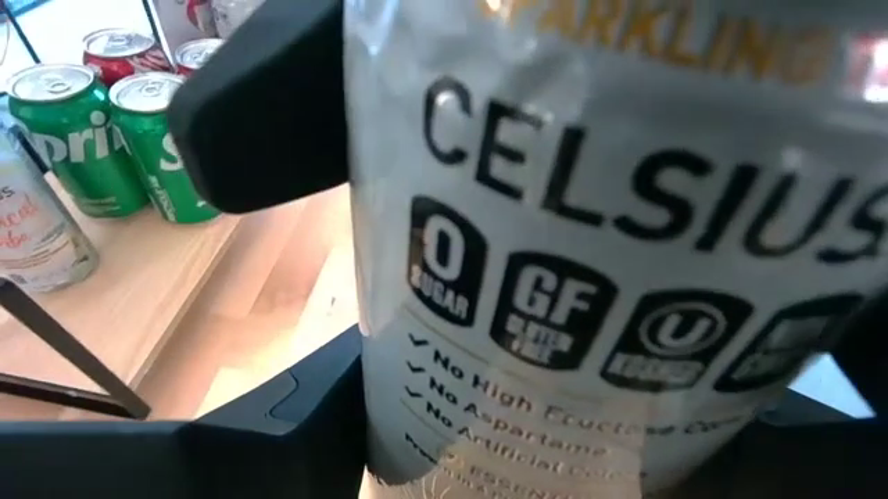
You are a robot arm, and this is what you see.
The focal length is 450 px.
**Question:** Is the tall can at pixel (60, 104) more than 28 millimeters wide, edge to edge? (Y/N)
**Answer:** Y.

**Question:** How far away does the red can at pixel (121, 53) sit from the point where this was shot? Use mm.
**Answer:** Approximately 349 millimeters.

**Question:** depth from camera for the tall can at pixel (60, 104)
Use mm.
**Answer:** Approximately 322 millimeters.

